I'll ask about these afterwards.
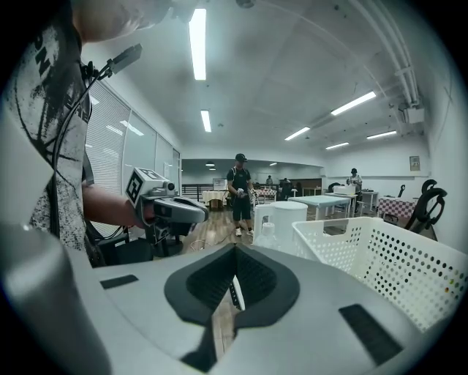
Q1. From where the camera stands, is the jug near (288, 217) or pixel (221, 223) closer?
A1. jug near (288, 217)

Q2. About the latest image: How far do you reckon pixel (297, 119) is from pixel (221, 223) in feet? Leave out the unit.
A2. 15.3

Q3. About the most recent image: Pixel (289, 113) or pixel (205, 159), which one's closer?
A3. pixel (289, 113)

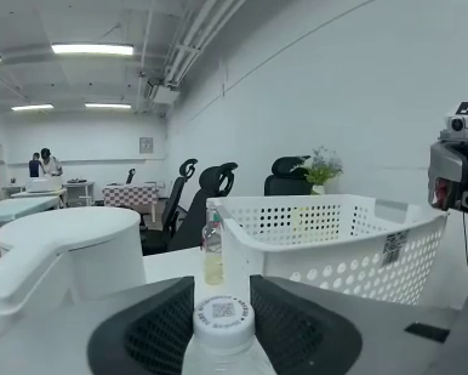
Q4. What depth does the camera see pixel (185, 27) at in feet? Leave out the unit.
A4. 7.2

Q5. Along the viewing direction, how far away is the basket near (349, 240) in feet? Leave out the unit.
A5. 0.5

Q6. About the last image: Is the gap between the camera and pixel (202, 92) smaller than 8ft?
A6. no

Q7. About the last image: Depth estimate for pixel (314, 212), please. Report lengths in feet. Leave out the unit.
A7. 1.4

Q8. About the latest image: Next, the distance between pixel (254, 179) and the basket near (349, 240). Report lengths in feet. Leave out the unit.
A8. 6.2

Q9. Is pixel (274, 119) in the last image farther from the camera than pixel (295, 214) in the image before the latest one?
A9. yes

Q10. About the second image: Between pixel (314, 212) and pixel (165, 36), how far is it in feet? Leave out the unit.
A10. 13.0

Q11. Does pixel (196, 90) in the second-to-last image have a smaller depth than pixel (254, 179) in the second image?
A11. no

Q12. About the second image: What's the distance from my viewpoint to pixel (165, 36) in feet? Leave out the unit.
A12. 8.9

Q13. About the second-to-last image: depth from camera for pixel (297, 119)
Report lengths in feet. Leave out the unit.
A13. 11.7

